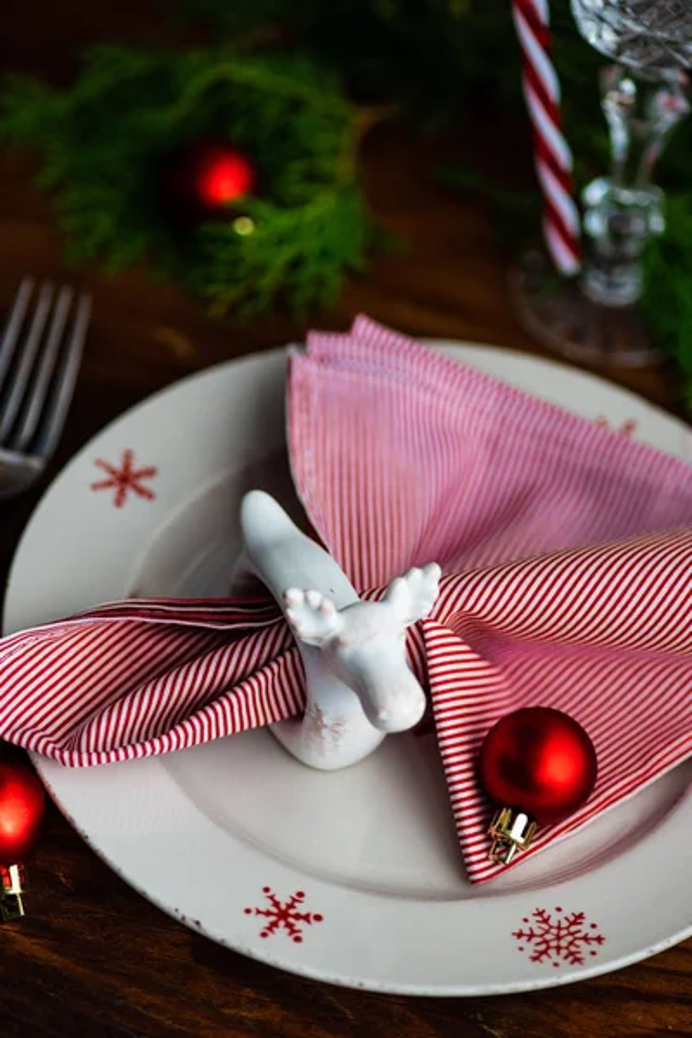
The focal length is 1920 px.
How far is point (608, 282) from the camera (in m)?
0.606
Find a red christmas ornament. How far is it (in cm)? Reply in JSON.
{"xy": [533, 774], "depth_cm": 43.1}
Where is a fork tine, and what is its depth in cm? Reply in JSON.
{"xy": [64, 381], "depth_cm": 56.4}
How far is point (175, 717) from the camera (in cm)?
44.9
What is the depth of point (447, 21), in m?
0.641
